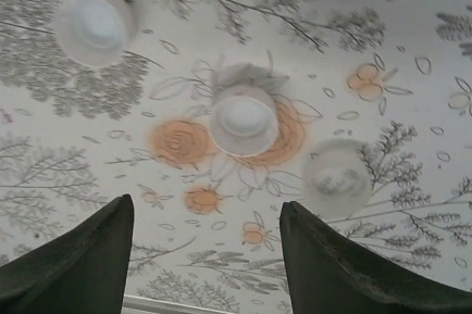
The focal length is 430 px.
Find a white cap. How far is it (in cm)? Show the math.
Position in the image: (94, 22)
Endpoints: (54, 26), (133, 26)
Span in the image = 133 − 54 = 79 px
Real span ≈ 3.3 cm
Distance = focal length × real span / span in the image = 430 × 3.3 / 79 = 18.0 cm
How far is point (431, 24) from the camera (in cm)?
16.4
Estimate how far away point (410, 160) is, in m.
0.201
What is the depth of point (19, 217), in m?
0.268
